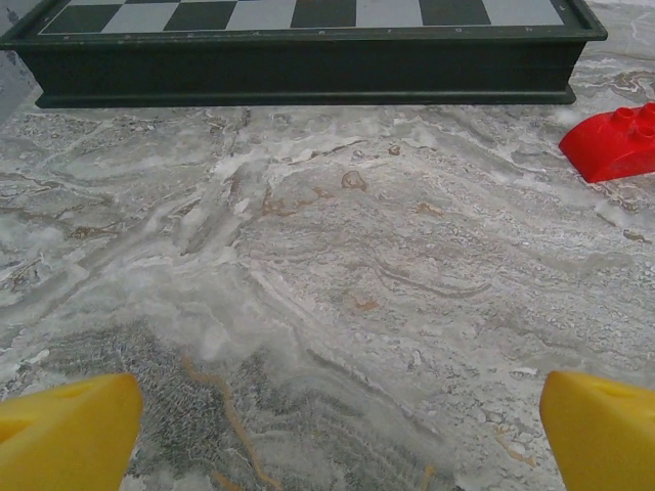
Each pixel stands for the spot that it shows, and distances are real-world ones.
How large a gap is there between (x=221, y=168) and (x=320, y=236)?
7.8 centimetres

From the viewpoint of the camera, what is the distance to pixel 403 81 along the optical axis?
251 mm

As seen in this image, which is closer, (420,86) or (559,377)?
(559,377)

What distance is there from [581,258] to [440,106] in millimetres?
127

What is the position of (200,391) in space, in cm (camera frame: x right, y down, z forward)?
(-5.2, 5.6, 15.5)

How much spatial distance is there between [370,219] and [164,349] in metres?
0.112

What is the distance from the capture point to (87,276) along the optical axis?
0.190 m

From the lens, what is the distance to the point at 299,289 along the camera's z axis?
180 mm

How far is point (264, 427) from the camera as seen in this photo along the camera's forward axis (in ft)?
0.481

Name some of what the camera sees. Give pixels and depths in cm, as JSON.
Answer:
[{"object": "checkerboard", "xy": [308, 42], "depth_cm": 23.3}, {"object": "red block", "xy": [613, 143], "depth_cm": 20.4}]

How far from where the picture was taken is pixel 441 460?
13.7 centimetres

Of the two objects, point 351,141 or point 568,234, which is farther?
point 351,141

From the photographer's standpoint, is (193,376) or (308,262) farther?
(308,262)

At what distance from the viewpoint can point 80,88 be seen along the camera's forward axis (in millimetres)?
265

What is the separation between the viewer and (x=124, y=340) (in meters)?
0.170

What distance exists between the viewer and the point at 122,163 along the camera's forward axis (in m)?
0.238

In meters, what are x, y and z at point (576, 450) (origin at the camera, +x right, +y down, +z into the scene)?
(0.050, 0.042, 0.081)

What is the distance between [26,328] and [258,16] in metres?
0.216
